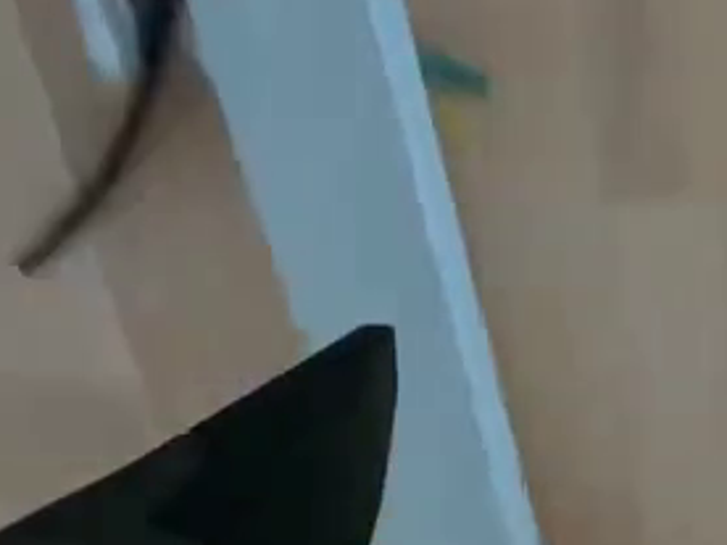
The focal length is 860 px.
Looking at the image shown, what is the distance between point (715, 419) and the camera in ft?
0.820

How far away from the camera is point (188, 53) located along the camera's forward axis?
214mm

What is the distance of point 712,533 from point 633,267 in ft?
0.313

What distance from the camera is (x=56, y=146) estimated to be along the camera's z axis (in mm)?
219

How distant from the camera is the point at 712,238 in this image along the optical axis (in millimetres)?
232

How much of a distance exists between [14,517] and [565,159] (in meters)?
0.173

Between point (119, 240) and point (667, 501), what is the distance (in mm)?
175

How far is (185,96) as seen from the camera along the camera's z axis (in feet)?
0.712

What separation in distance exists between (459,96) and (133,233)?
88mm

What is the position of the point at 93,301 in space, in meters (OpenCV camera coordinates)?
(-0.066, 0.007, 0.231)

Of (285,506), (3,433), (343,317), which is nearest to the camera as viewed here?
(285,506)

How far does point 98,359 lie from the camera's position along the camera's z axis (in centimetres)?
23.6

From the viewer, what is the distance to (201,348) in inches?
9.31

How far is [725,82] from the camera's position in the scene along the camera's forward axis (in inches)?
8.63

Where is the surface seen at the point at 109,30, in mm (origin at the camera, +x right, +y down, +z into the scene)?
(-58, -57, 211)

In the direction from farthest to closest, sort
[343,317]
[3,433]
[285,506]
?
[3,433] > [343,317] > [285,506]

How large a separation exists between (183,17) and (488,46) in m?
0.074

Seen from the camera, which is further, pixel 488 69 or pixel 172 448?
pixel 488 69

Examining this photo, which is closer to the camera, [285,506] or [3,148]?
[285,506]

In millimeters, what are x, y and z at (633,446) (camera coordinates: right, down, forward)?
(81, 53, 251)

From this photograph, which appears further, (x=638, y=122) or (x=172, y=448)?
(x=638, y=122)

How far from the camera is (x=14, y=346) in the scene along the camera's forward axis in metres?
0.234

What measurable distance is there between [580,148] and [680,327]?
63 millimetres
